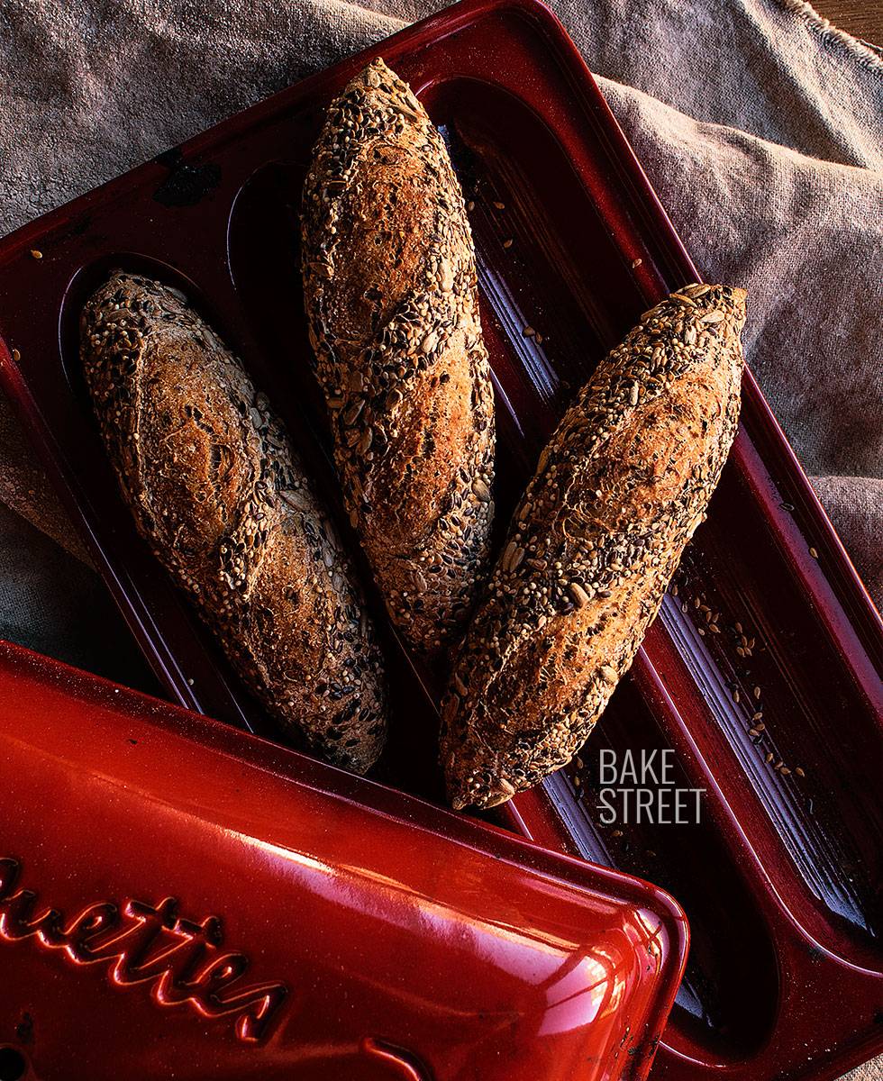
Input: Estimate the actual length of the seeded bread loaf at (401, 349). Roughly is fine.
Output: It's 8 inches long.
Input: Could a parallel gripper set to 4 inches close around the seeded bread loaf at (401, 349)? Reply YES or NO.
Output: YES
